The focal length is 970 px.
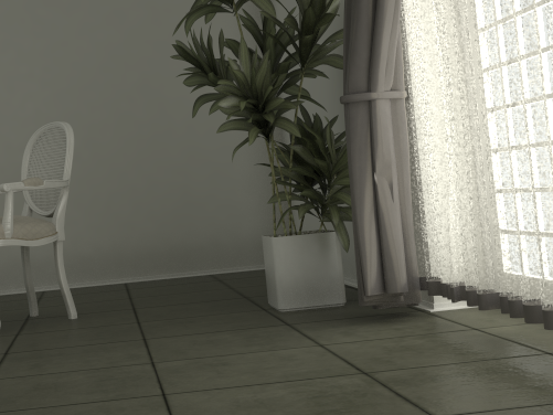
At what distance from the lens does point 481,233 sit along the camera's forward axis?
3.49 m

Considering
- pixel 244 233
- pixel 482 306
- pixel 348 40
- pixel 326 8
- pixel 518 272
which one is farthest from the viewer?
pixel 244 233

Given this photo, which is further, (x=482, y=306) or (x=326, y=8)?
(x=326, y=8)

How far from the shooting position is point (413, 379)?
291 cm

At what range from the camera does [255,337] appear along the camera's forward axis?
395cm

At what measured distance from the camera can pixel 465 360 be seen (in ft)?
10.3

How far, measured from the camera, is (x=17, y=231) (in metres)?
4.77

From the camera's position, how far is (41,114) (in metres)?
6.92

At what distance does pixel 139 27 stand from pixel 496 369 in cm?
475

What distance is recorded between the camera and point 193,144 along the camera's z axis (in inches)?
281

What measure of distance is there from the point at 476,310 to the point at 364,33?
1253 mm

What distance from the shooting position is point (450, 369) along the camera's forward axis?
3019 millimetres

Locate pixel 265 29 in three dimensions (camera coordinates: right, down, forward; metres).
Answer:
(-0.06, -0.93, 5.04)

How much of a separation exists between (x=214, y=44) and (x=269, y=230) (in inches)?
56.2

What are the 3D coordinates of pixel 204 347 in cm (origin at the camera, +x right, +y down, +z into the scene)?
(-28, 54, 379)

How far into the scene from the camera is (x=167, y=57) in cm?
709

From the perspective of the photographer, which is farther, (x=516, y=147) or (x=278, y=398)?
(x=516, y=147)

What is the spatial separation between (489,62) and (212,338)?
5.19 ft

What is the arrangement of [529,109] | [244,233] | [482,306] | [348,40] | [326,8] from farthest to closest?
[244,233], [326,8], [348,40], [482,306], [529,109]

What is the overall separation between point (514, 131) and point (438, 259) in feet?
3.34

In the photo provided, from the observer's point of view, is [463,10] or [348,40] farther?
[348,40]

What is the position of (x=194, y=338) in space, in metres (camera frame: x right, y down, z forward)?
(-0.34, 0.54, 4.04)

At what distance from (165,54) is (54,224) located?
2.40 meters
